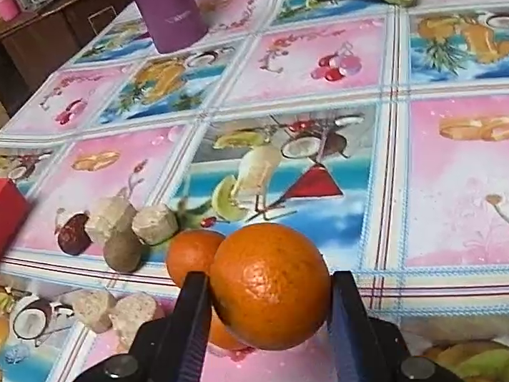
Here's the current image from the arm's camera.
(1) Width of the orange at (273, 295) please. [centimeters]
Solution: 3.2 centimeters
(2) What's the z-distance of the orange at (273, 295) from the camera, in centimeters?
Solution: 10.8 centimeters
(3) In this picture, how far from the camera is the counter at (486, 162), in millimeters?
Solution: 216 millimeters
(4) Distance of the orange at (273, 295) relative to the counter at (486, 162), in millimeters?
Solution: 163 millimeters
